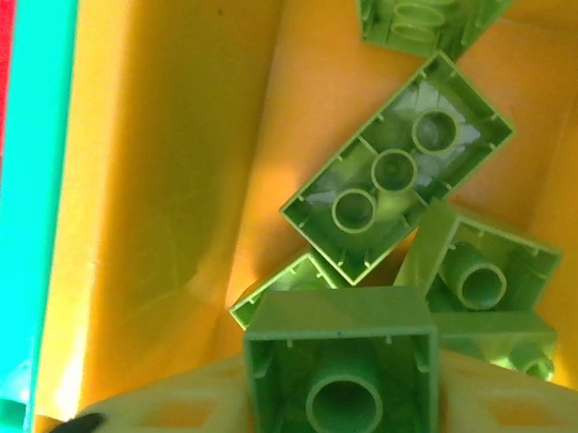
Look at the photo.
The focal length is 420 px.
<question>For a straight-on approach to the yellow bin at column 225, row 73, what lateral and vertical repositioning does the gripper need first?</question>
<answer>Left 30 millimetres; up 57 millimetres.</answer>
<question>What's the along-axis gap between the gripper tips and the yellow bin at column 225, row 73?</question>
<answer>42 millimetres.</answer>
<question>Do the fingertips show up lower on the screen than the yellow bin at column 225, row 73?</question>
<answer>Yes.</answer>
